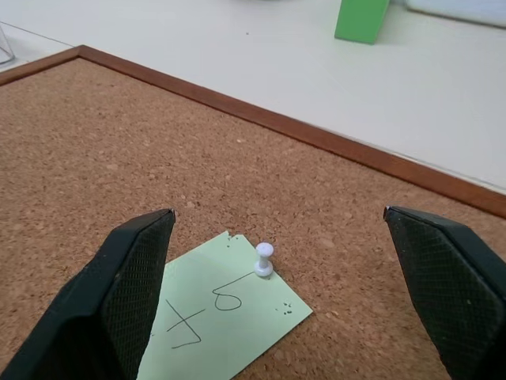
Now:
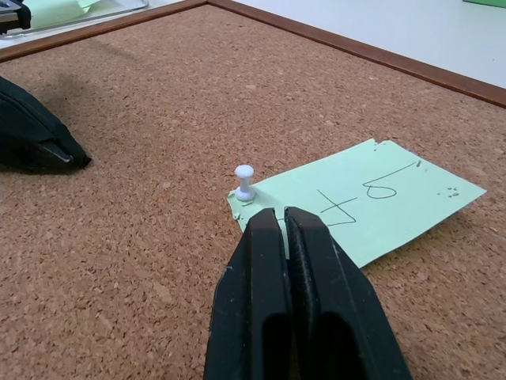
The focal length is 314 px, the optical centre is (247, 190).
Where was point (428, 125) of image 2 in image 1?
[288, 193]
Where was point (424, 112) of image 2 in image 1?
[285, 177]
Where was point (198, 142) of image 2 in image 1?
[41, 253]
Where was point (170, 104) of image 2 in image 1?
[15, 201]
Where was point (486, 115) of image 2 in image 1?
[340, 174]
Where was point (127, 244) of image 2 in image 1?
out of view
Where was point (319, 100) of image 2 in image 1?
[183, 176]
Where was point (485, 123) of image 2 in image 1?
[339, 183]
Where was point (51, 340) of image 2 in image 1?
out of view
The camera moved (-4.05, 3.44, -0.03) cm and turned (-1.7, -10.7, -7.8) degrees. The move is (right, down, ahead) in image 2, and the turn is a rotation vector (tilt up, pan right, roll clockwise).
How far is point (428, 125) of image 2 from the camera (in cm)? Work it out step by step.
In image 1: (288, 193)
Lens distortion: small
With the camera's turn undone = (288, 193) rotated by (1.7, 10.7, 7.8) degrees = (349, 194)
Parallax in x = 349 − 428 = -79 px
Pixels from centre = 349 − 247 = 102 px
Depth = (focal length × move right − pixels from centre × move ahead) / parallax = (314 × (-4.05) − 102 × (-0.03)) / (-79) = (-1271.7 − (-3.06)) / (-79) = -1268.64 / (-79) = 16.1 cm
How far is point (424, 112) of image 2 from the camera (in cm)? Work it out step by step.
In image 1: (285, 177)
Lens distortion: small
With the camera's turn undone = (285, 177) rotated by (1.7, 10.7, 7.8) degrees = (349, 177)
Parallax in x = 349 − 424 = -75 px
Pixels from centre = 349 − 247 = 102 px
Depth = (focal length × move right − pixels from centre × move ahead) / parallax = (314 × (-4.05) − 102 × (-0.03)) / (-75) = (-1271.7 − (-3.06)) / (-75) = -1268.64 / (-75) = 16.9 cm
